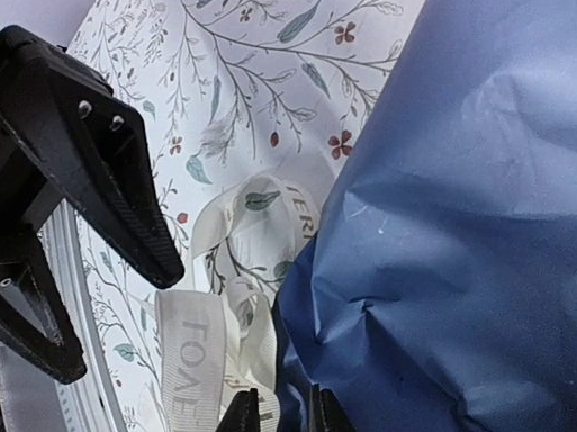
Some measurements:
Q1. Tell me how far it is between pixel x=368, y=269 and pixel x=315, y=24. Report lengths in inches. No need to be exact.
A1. Straight line: 6 in.

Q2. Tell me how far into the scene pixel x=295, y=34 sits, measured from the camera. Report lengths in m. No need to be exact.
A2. It's roughly 0.21 m from the lens.

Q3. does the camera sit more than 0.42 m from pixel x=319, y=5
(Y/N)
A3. N

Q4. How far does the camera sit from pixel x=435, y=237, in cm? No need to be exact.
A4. Pixel x=435, y=237 sits about 9 cm away.

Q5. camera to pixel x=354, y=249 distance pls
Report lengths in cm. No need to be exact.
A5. That's 10 cm.

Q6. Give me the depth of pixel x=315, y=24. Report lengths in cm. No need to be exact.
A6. Approximately 20 cm.

